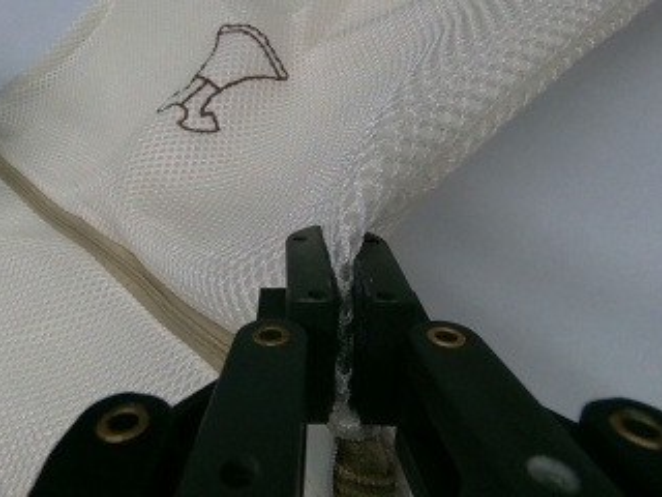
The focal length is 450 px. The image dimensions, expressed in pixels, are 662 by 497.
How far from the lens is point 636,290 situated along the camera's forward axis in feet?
0.582

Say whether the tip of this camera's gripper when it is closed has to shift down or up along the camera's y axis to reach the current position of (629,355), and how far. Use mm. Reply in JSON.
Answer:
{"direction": "down", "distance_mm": 29}

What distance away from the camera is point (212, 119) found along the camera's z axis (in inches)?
9.67

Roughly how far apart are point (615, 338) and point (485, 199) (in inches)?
2.87

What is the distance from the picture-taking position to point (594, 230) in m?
0.191

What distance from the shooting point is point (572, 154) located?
0.208m

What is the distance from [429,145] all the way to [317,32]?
16.9 cm

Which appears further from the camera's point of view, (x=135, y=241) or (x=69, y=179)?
(x=69, y=179)

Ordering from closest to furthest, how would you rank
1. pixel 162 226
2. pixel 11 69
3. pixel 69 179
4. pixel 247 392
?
pixel 247 392, pixel 162 226, pixel 69 179, pixel 11 69

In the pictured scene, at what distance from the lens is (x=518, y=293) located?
0.606 feet

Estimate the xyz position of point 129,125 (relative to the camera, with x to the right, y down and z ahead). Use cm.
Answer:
(-12.6, -7.7, 27.0)

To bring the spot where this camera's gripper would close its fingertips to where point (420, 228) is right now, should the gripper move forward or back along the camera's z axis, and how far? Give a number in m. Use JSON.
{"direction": "forward", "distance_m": 0.092}

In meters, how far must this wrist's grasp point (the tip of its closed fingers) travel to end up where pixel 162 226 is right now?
0.137

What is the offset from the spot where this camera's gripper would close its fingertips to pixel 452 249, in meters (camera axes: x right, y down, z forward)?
(0.052, -0.008, 0.085)

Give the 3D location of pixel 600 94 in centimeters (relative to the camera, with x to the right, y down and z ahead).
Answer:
(12.5, -7.2, 21.9)

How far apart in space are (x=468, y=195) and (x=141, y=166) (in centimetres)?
16.8

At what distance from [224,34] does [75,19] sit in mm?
164

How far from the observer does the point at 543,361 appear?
0.171 meters

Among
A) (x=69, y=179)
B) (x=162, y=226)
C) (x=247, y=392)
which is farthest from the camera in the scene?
(x=69, y=179)

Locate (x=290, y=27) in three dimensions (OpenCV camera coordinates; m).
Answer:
(-0.025, -0.133, 0.269)

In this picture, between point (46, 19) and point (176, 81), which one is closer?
point (176, 81)

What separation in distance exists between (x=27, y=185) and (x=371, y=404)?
283 mm

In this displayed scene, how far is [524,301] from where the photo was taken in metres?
0.183

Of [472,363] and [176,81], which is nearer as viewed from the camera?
[472,363]

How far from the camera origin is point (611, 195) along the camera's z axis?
0.643 ft

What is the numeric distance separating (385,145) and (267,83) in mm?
153

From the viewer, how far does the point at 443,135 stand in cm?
13.3
